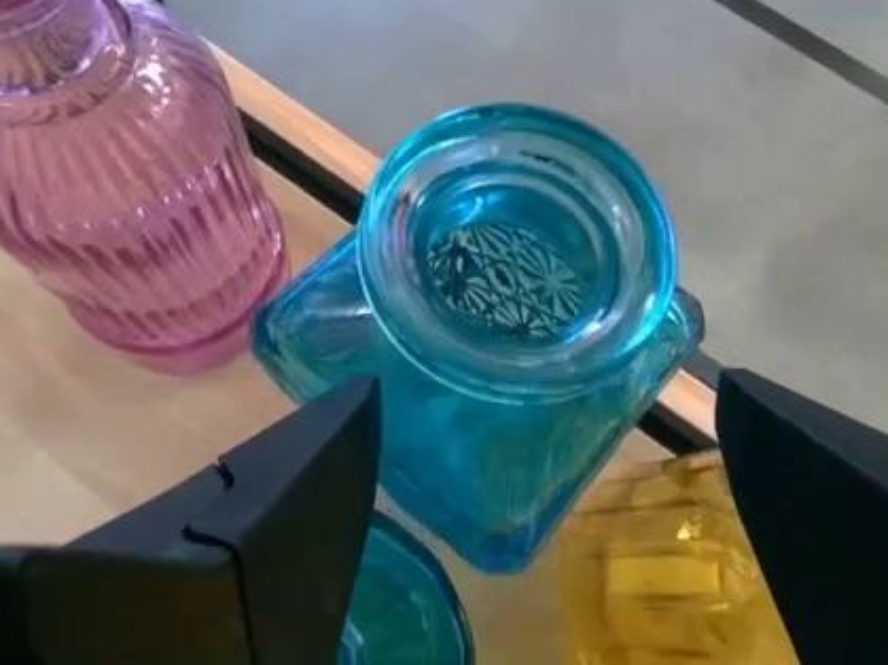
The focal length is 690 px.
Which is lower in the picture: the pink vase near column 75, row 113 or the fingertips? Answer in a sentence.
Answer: The fingertips are lower in the picture.
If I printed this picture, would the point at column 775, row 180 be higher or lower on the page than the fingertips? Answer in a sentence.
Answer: The point at column 775, row 180 is higher in the picture.
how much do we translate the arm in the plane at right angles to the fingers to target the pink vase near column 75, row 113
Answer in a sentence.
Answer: Go 0.086 metres left and 0.041 metres up.
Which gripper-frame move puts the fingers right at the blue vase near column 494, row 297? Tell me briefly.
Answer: Approximately 0.009 metres left, 0.018 metres up and 0.000 metres back.
